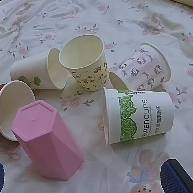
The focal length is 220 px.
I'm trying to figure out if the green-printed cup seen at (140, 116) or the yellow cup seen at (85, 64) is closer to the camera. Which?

the green-printed cup

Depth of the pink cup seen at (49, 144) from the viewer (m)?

0.211 m

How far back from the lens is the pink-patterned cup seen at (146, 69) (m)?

0.278 m

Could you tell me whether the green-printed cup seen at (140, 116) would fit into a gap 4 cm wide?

no

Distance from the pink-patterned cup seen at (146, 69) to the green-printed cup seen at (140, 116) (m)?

0.078 m

